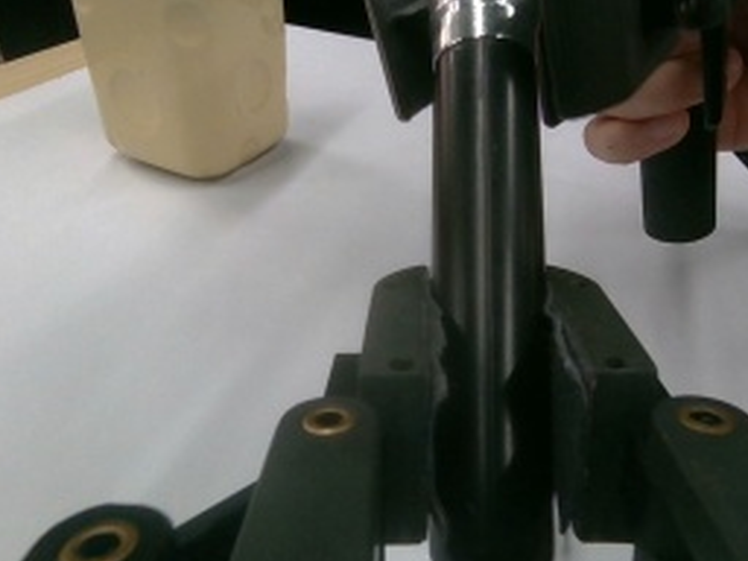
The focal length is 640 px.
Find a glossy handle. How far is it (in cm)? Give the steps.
Position in the image: (489, 369)
Edge pixels: (431, 270), (542, 269)
Size in the image = √((542 - 431)² + (270 - 269)²) = 111 px
True size ≈ 1.5 cm
Distance from the camera = focal length · true size / size in the image = 640 · 1.5 / 111 = 8.6 cm
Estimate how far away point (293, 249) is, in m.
0.296
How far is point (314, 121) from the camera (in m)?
0.413
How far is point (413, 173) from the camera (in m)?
0.366
